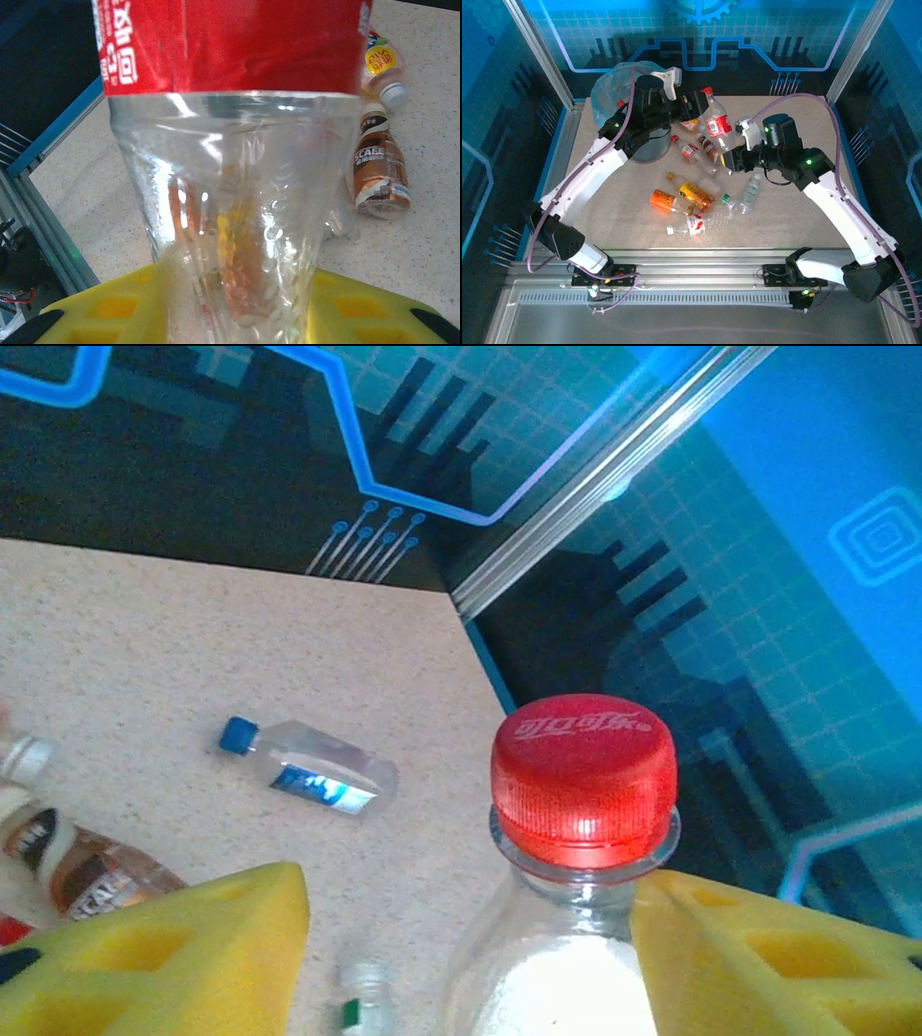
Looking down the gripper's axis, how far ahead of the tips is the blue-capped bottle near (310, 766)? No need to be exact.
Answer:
Around 336 mm forward.
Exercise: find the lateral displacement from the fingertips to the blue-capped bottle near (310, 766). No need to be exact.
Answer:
Should be 139 mm left.
